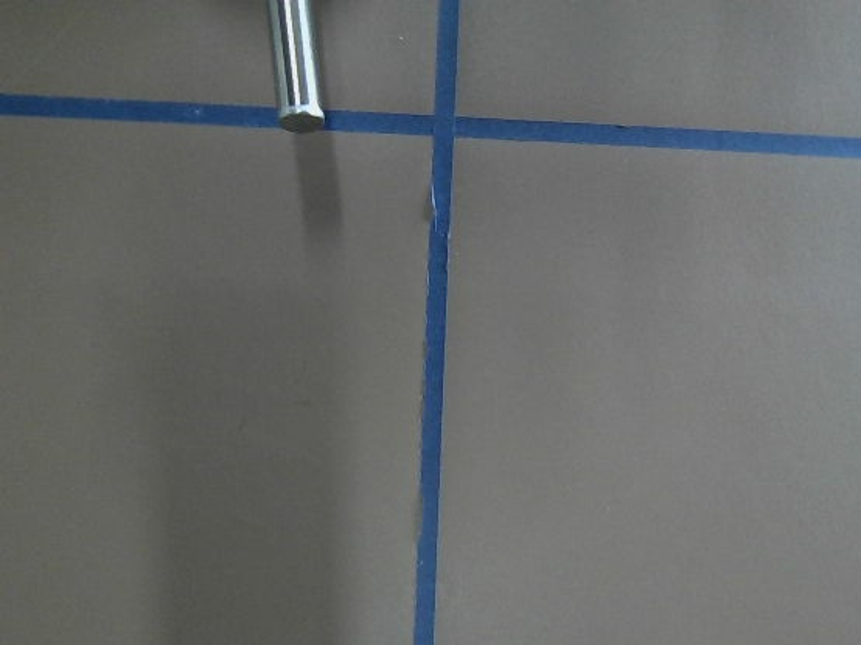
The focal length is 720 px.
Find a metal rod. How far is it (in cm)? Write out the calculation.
Location: (291, 30)
Endpoints: (274, 67), (317, 63)
Size in the image = sqrt((317 - 274)^2 + (67 - 63)^2) = 43 px
True size: about 1.8 cm
Distance from the camera = focal length * true size / size in the image = 720 * 1.8 / 43 = 30.1 cm
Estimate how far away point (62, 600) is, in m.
0.350
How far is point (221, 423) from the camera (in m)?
0.351
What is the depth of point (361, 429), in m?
0.354
